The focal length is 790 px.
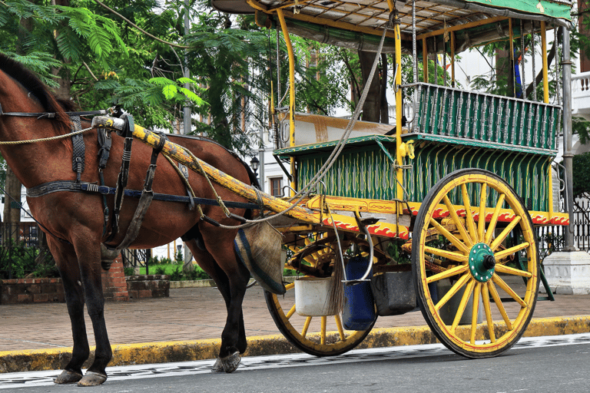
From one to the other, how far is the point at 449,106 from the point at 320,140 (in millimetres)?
1559

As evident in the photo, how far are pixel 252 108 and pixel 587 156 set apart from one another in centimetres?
738

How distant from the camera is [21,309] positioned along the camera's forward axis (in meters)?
11.9

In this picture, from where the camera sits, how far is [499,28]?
7840 millimetres

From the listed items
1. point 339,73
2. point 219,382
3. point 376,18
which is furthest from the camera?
point 339,73

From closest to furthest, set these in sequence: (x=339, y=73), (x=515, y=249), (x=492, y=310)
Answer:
1. (x=515, y=249)
2. (x=492, y=310)
3. (x=339, y=73)

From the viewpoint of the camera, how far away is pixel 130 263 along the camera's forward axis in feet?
71.9

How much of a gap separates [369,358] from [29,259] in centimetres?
945

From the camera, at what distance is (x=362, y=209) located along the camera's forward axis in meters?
6.23

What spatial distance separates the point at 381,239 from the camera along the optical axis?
275 inches

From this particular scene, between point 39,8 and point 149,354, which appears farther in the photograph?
point 39,8

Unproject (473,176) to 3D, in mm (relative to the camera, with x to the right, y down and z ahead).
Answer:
(1434, -157, 6344)

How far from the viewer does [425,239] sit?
620cm

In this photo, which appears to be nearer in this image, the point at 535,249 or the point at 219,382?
the point at 219,382

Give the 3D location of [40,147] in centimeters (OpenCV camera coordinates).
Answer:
(-162, -31, 502)

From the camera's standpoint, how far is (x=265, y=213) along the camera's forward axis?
6379mm

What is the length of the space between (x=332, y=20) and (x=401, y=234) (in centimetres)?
263

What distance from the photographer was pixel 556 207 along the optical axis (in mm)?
7703

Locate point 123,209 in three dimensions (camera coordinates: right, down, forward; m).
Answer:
(-1.16, 0.09, 5.35)

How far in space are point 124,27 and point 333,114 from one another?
8.80 metres

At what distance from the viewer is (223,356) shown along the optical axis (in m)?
5.85

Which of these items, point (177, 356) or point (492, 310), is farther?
point (492, 310)

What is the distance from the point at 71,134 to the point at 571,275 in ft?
35.2
